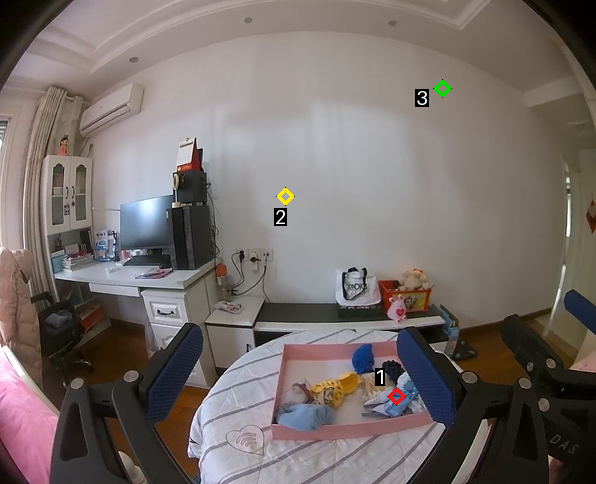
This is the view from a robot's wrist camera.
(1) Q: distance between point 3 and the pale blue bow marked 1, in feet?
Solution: 7.3 feet.
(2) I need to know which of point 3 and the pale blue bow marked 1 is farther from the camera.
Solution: Point 3.
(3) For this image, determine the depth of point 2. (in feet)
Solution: 5.2 feet.
